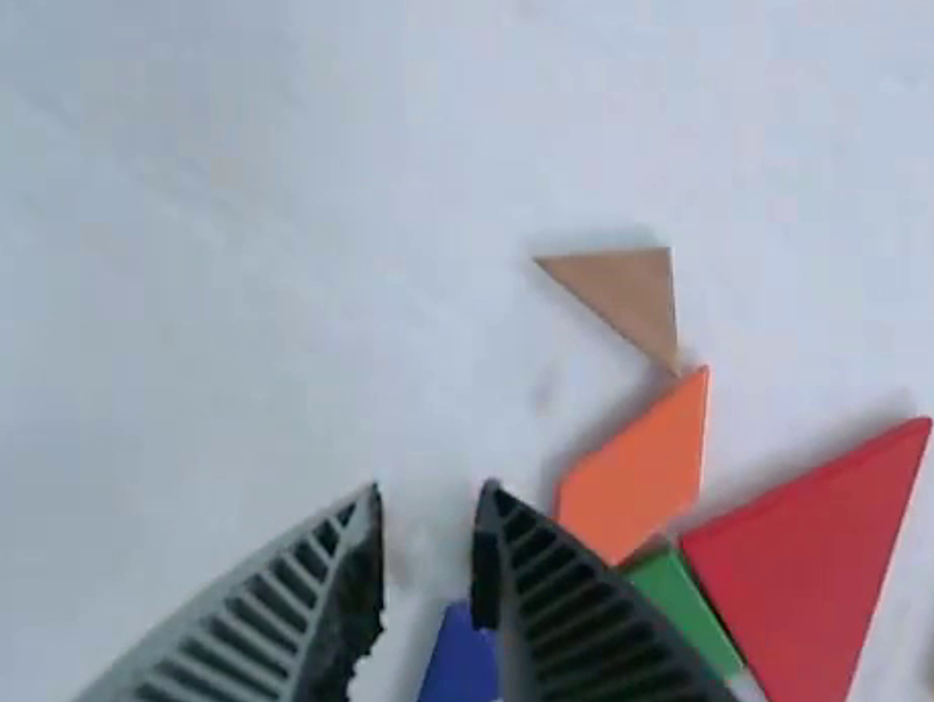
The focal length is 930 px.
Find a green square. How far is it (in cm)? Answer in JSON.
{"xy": [663, 578], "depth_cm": 22.6}
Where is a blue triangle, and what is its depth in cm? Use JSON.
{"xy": [459, 684], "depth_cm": 23.5}
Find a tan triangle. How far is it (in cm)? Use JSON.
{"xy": [627, 286], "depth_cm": 22.6}
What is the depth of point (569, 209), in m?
0.224
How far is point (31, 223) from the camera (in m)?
0.241
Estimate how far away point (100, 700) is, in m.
0.092
